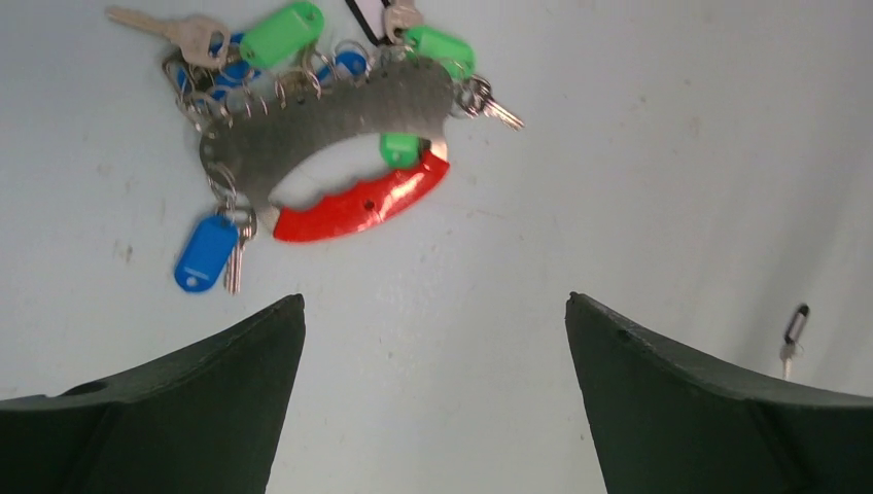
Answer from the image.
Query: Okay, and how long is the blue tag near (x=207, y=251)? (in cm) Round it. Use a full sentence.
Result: The estimate for the length of the blue tag near (x=207, y=251) is 5 cm.
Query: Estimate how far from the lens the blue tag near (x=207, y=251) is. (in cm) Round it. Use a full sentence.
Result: The estimated depth of the blue tag near (x=207, y=251) from the camera is 25 cm.
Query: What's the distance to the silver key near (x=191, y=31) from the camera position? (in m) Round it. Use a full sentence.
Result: The silver key near (x=191, y=31) lies at roughly 0.22 m from the camera.
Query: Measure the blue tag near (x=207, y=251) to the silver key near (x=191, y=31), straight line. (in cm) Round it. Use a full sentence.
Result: Measured in 3D, the distance from the blue tag near (x=207, y=251) to the silver key near (x=191, y=31) is 12 cm.
